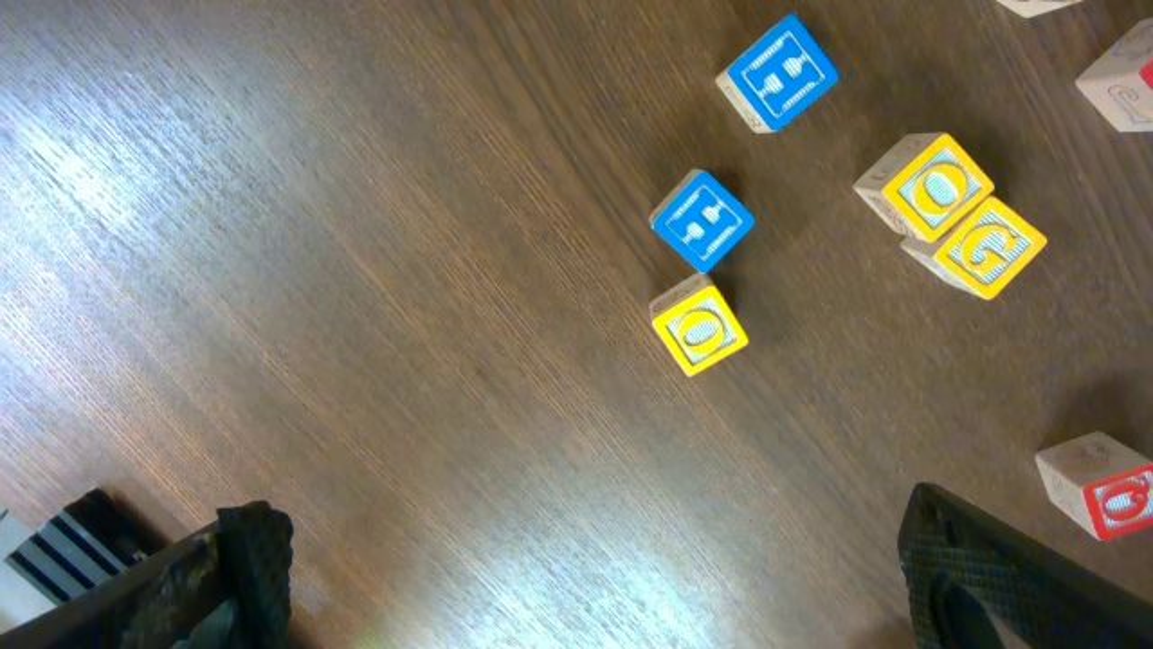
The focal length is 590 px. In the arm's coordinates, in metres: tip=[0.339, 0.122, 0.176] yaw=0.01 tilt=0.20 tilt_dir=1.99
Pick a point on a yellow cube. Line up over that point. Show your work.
Yellow cube: at (694, 321)
Where the gripper would land: (608, 291)
Error right in the picture ≈ 0.037 m
Error up in the picture ≈ -0.005 m
Picture right, in the arm's axes = (cos(yaw), sin(yaw)) = (cos(0.01), sin(0.01)) = (1.000, 0.010)
Picture up, in the arm's axes = (-sin(yaw), cos(yaw)) = (-0.010, 1.000)
Move = error right × picture right + error up × picture up = 0.037 × (1.000, 0.010) + (-0.005) × (-0.010, 1.000) = (0.037, -0.005) m
New position = tip + move = (0.339, 0.122) + (0.037, -0.005) = (0.376, 0.117) m
Length of the move = √(0.037² + (-0.005)²) = 0.037 m
Already lined up (within 0.02 m)? 0.037 ≥ 0.02, so no
